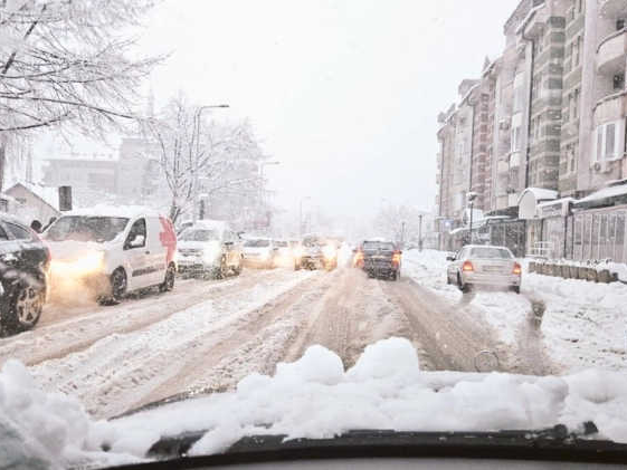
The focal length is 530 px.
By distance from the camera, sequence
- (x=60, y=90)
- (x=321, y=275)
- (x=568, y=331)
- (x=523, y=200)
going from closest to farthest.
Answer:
1. (x=568, y=331)
2. (x=60, y=90)
3. (x=523, y=200)
4. (x=321, y=275)

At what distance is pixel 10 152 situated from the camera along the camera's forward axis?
8.82 meters

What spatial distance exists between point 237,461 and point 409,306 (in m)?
8.22

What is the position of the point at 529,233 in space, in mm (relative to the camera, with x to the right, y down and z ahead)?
(4552, -23, 11081)

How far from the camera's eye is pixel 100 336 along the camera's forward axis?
6320mm

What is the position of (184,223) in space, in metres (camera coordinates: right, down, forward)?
(-3.67, -0.32, 15.23)

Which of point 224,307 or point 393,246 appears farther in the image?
point 393,246

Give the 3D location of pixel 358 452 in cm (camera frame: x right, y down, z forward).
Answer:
(17, 81, 197)

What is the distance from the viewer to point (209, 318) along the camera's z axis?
8131 millimetres

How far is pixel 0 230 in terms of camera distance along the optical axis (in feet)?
16.4

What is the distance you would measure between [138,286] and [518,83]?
33.1 ft

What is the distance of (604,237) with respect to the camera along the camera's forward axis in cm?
753

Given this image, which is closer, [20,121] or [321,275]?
[20,121]

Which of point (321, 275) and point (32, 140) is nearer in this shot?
point (32, 140)

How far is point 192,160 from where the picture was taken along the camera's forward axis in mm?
9339

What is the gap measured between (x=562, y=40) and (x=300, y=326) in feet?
30.0

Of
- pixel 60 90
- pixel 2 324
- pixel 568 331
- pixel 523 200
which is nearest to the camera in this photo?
pixel 2 324

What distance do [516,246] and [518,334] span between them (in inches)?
244

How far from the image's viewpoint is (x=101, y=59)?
941 cm

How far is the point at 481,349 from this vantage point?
6161mm

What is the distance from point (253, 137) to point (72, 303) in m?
3.98

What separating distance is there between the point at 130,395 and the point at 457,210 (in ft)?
38.1

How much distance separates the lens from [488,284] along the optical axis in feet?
43.1
